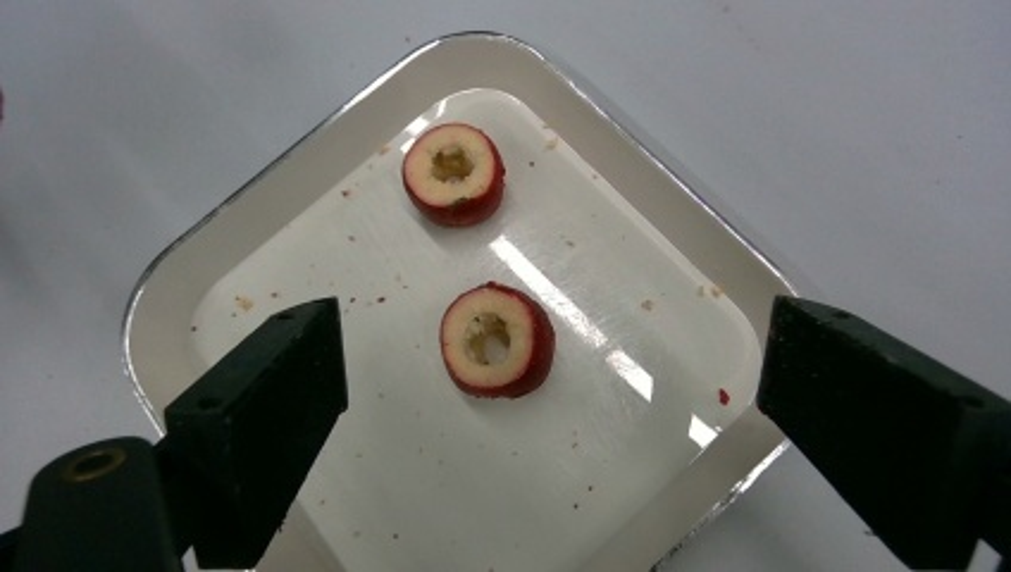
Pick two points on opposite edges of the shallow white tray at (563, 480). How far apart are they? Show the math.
True span: about 13.7 cm
Edges: (302, 494), (683, 185)
Apparent span = sqrt((683 - 302)^2 + (494 - 185)^2) = 491 px
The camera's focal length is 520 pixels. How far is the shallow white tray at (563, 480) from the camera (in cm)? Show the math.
Distance = focal length * true span / apparent span = 520 * 13.7 / 491 = 14.5 cm
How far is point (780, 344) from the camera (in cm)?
9.1
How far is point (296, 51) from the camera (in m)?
0.187
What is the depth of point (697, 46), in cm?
17.2
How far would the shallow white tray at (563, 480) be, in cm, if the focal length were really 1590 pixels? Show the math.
Distance = focal length * true span / apparent span = 1590 * 13.7 / 491 = 44.4 cm
